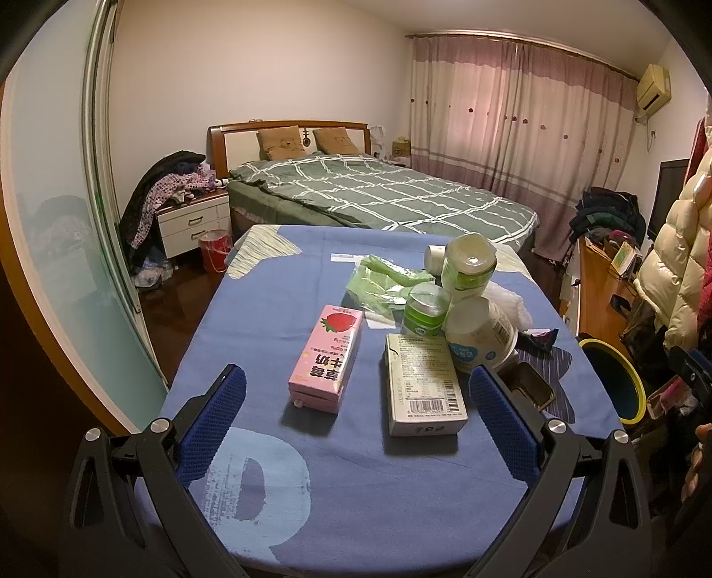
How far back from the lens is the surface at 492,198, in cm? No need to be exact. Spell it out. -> Two hundred five centimetres.
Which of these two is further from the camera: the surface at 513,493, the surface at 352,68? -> The surface at 352,68.
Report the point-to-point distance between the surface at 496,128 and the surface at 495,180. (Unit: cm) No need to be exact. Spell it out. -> Sixty-six centimetres.
